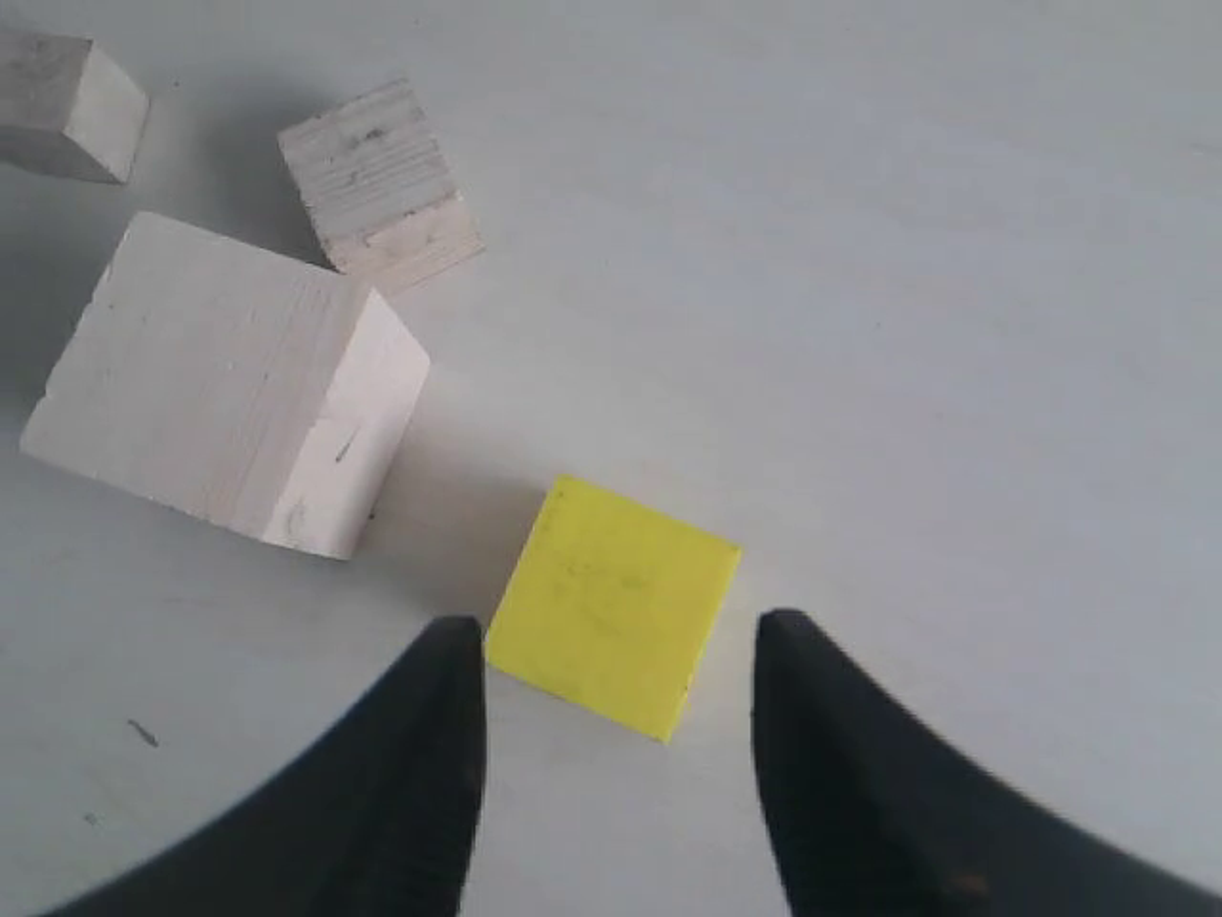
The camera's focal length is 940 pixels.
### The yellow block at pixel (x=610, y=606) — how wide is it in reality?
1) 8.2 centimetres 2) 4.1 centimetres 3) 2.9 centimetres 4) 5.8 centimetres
4)

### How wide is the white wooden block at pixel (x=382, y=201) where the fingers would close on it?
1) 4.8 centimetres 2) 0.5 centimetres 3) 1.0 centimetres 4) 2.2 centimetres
1)

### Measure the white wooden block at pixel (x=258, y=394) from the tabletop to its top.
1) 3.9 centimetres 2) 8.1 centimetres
2)

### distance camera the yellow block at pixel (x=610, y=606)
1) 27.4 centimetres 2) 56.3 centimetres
1)

